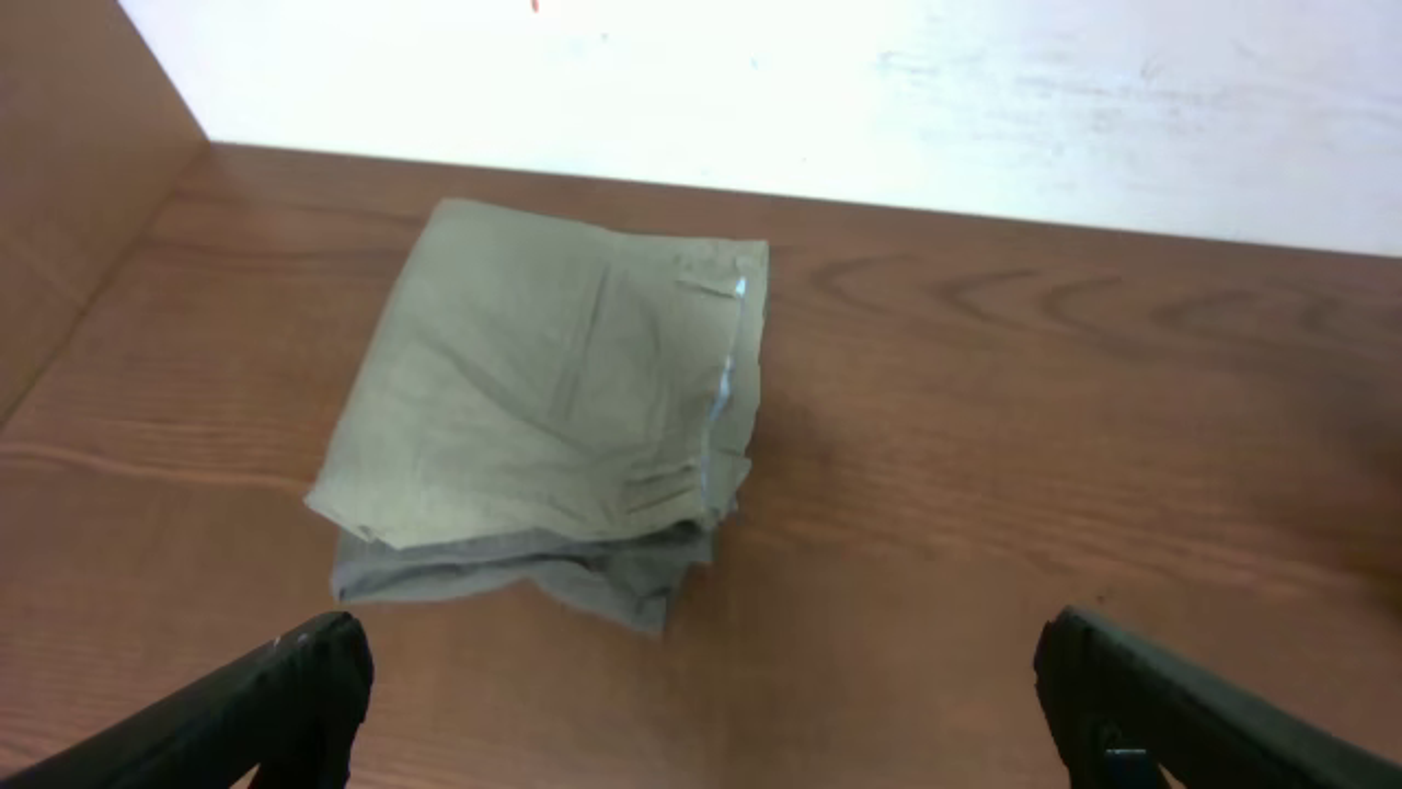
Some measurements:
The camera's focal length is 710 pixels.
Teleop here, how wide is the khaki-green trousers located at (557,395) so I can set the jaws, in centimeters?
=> ~27.1 centimeters
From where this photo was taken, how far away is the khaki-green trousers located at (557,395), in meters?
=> ~0.504 meters
